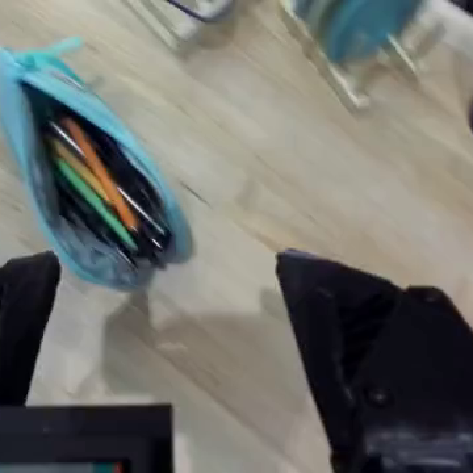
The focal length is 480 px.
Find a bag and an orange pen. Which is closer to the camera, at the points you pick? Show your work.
Bag: pixel (37, 84), depth: about 36.4 cm
Orange pen: pixel (99, 170), depth: about 40.4 cm
Depths: 36.4 < 40.4
Answer: bag
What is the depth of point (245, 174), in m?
0.45
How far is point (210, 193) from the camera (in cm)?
45.0
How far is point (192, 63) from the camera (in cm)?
47.2
